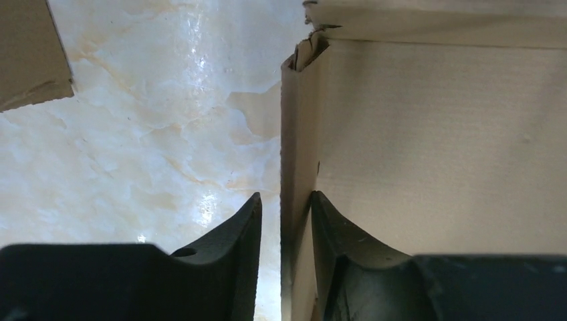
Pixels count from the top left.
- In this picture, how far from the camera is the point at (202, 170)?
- 0.172m
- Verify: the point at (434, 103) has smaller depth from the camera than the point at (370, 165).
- yes
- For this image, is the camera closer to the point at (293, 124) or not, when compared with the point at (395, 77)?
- yes
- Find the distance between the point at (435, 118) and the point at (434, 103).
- 0.008m
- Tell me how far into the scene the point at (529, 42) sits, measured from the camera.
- 0.115m
